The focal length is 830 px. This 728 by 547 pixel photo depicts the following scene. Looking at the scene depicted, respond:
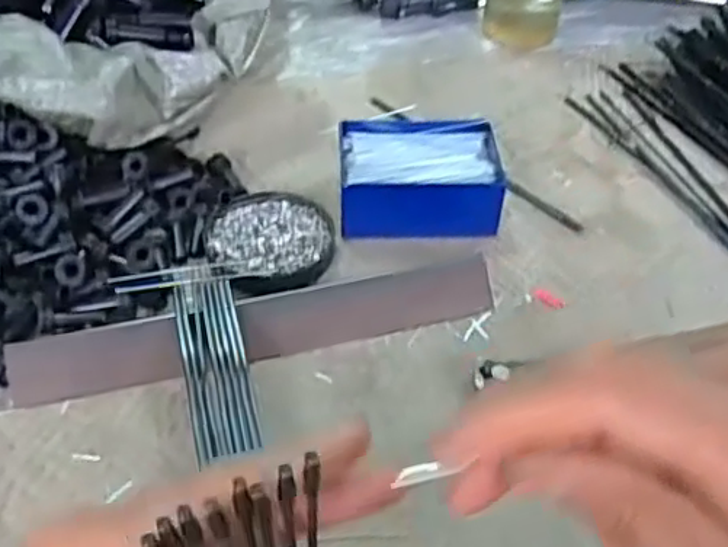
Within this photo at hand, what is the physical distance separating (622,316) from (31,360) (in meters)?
0.356

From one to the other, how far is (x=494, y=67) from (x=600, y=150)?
156 millimetres

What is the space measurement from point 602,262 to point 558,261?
0.095 ft

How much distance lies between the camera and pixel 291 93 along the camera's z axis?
2.365 ft

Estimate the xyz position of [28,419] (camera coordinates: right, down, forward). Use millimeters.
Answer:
(-182, 79, 450)

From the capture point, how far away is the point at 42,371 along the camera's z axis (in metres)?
0.463

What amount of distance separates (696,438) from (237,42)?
1.628 ft

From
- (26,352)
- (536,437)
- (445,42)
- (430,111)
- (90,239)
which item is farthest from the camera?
(445,42)

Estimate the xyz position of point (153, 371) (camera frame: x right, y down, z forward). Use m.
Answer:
(-0.122, 0.057, 0.481)

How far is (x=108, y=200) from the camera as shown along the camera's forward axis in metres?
0.548

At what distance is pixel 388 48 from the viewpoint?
781mm

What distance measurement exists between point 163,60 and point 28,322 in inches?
8.00

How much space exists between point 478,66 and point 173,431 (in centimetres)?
46.8

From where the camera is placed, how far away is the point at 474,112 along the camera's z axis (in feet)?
2.324

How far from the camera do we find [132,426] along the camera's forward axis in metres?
0.449

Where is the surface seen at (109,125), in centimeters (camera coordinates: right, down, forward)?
(-16.8, -9.7, 54.7)

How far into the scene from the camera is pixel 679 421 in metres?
0.158

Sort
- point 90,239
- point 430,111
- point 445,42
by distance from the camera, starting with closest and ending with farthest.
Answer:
point 90,239 < point 430,111 < point 445,42

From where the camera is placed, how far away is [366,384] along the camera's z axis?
1.584ft

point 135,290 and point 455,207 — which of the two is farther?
point 455,207

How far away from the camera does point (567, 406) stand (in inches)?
6.46

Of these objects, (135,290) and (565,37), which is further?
(565,37)

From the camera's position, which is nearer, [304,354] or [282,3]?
[304,354]
